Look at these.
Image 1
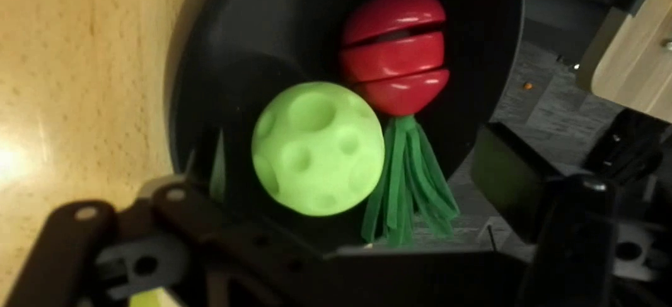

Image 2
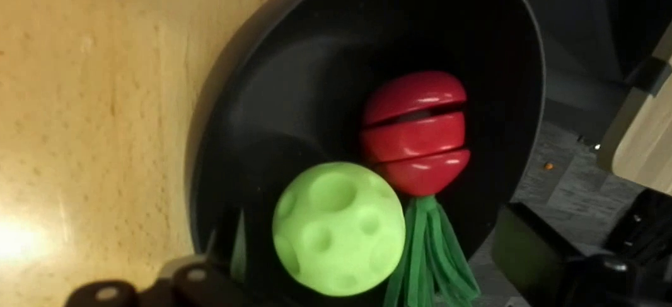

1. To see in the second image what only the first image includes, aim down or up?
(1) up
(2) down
(2)
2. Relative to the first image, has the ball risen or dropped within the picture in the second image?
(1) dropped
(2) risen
(1)
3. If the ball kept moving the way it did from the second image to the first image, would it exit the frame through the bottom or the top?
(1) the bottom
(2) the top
(2)
